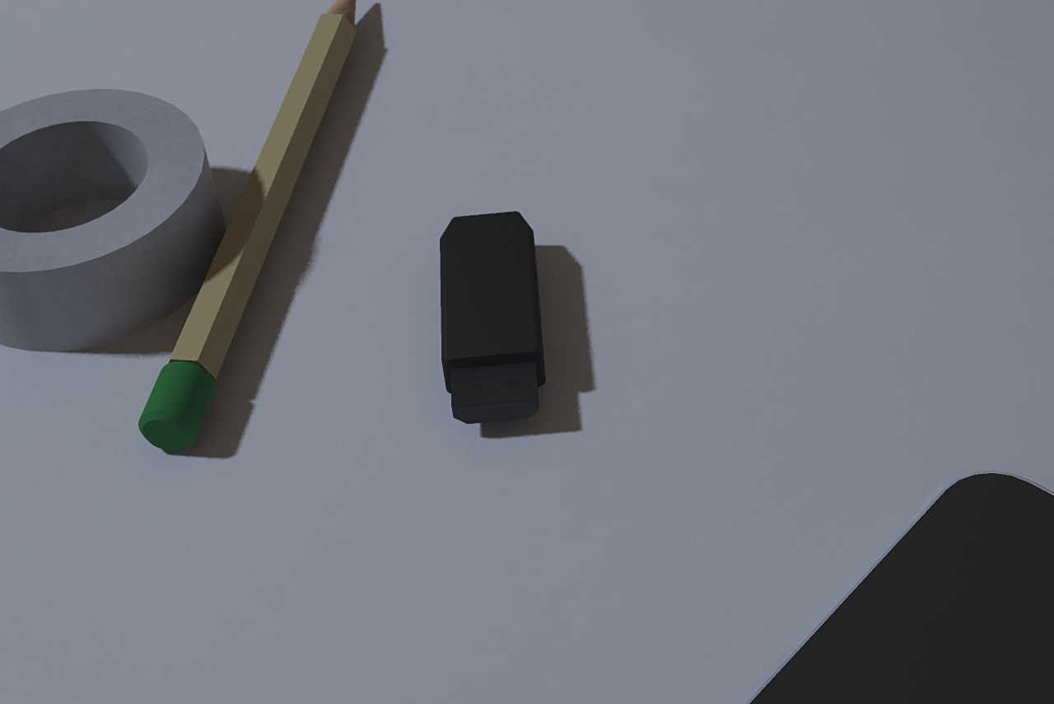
1. Estimate depth: the plug at (491, 317).
A. 59.4 centimeters
B. 269.0 centimeters
C. 27.9 centimeters
D. 126.4 centimeters
C
2. which is nearer, the surface at (61, 441) or the surface at (1004, 525)
A. the surface at (61, 441)
B. the surface at (1004, 525)
B
3. Between the surface at (18, 82) and the pencil at (247, 240), what's closest to the camera?
A. the pencil at (247, 240)
B. the surface at (18, 82)
A
4. depth of the surface at (464, 286)
A. 7.1 centimeters
B. 11.2 centimeters
C. 28.5 centimeters
D. 17.9 centimeters
C
